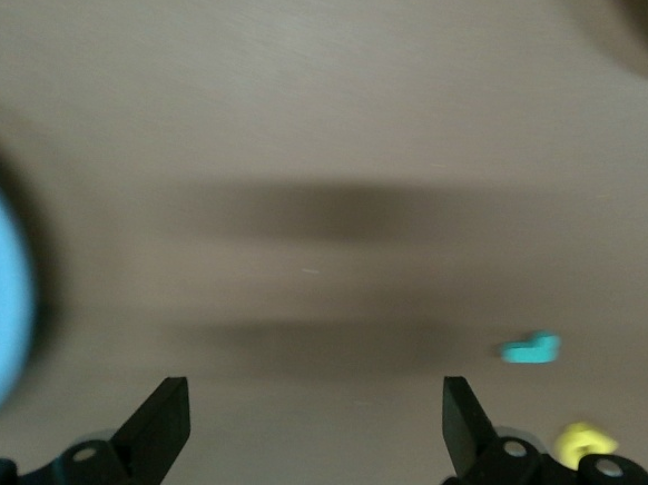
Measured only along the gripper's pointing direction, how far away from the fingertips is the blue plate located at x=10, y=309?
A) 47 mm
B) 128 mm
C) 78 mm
A
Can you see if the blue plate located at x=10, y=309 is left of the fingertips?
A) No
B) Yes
B
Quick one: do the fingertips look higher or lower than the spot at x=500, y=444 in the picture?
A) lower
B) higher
B
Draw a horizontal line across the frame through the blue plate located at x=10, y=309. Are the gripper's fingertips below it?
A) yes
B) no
A
